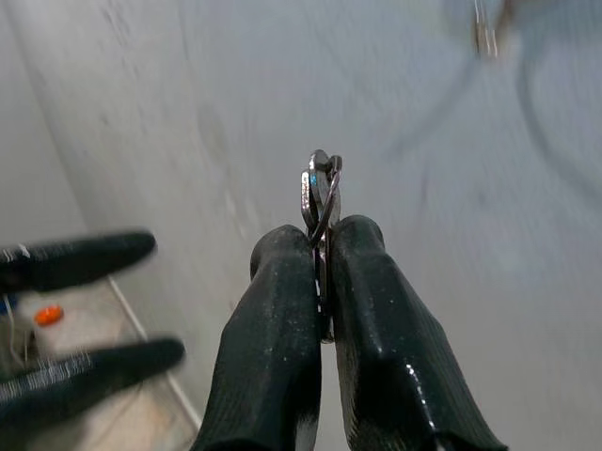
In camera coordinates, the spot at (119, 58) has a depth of 47 cm.
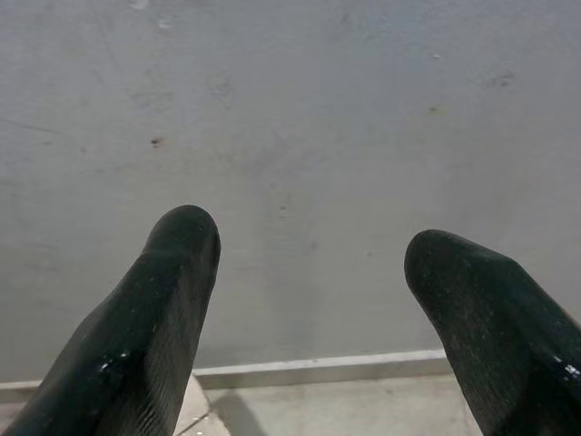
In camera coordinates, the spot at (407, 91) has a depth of 42 cm.
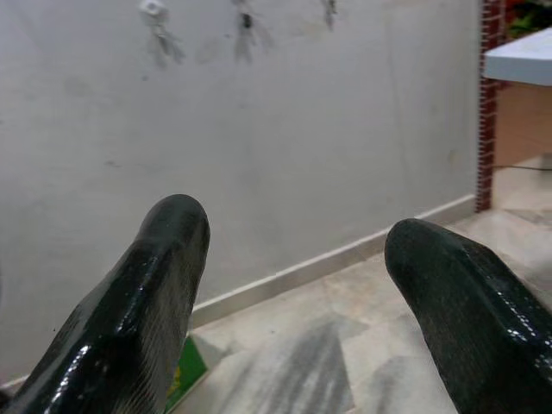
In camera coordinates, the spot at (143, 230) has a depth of 8 cm.
